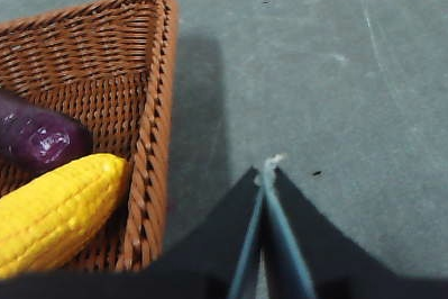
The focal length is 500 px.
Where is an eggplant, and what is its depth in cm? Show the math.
Pixel: (29, 129)
Edges: (15, 163), (39, 107)
Size in the image = sqrt((39 - 15)^2 + (163 - 107)^2) = 61 px
Physical size: about 3.4 cm
Distance from the camera = focal length * physical size / size in the image = 500 * 3.4 / 61 = 27.9 cm
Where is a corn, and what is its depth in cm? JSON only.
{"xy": [9, 233], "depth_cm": 21.7}
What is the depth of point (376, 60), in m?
0.379
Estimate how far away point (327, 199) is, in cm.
27.8
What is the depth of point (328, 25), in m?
0.435
